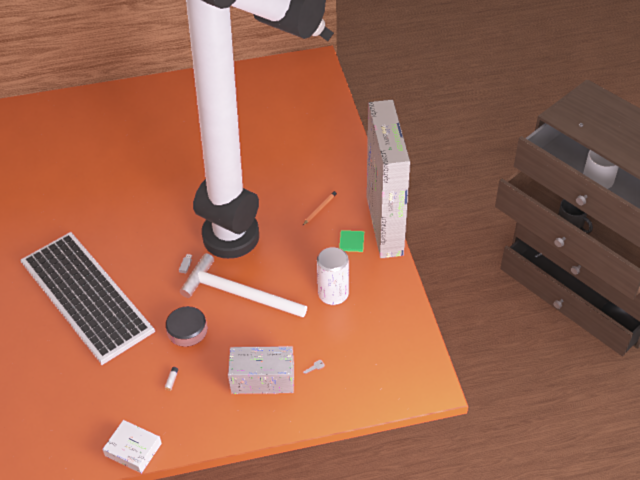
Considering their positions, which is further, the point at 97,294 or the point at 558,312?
the point at 558,312

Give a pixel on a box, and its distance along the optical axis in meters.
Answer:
[387, 178], 1.896 meters

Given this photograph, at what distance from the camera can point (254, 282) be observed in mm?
2053

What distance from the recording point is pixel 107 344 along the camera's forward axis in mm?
1938

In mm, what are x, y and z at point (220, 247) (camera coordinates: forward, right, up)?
(2076, -222, -17)

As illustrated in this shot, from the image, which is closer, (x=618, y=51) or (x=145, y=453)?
(x=145, y=453)

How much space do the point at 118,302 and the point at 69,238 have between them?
232 mm

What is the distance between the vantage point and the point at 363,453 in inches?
106.00

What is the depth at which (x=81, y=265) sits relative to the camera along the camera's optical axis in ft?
6.811

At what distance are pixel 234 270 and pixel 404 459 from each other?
36.67 inches

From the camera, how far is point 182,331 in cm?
192.9

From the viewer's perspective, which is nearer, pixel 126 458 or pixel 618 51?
pixel 126 458

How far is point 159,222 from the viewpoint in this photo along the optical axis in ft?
7.143

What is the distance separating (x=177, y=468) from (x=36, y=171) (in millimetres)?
912

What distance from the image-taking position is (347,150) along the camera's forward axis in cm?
231.9

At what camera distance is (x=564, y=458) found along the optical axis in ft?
8.746

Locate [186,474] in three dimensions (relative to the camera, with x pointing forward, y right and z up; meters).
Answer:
(2.664, -0.383, -0.673)

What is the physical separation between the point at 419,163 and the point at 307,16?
1719 mm
